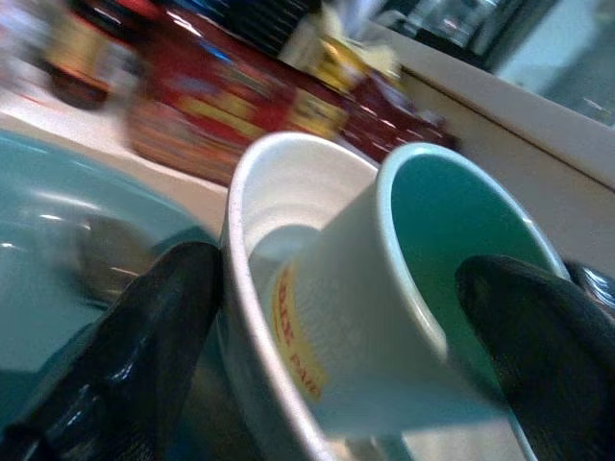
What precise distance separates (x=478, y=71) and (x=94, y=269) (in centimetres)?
46.9

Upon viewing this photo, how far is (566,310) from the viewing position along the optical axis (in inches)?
2.70

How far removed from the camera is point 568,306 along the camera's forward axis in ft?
0.227

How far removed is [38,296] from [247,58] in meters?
0.255

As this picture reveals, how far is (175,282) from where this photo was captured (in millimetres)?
73

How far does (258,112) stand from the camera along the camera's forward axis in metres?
0.359

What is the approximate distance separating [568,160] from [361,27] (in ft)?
1.210

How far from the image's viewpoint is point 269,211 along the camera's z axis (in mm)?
149

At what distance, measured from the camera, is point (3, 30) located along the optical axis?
25.2 cm

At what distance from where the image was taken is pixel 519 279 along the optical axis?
81 mm

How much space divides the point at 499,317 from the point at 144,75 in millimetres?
355

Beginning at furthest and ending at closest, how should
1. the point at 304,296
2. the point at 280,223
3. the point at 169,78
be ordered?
the point at 169,78, the point at 280,223, the point at 304,296

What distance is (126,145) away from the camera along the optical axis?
348 mm

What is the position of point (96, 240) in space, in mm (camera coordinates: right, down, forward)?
(-107, 4, 193)

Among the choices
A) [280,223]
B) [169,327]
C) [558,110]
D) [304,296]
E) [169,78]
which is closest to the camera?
[169,327]

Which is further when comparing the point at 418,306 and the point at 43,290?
the point at 43,290

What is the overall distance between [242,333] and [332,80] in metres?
0.451

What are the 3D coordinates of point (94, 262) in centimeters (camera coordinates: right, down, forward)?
(-10.4, 1.5, 18.6)

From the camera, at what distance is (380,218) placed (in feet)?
0.278

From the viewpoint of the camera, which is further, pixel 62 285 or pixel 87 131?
pixel 87 131

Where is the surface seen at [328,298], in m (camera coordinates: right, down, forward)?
(0.004, 0.016, 0.097)

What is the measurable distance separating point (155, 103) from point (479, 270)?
1.039 feet

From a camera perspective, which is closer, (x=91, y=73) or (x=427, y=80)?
(x=91, y=73)
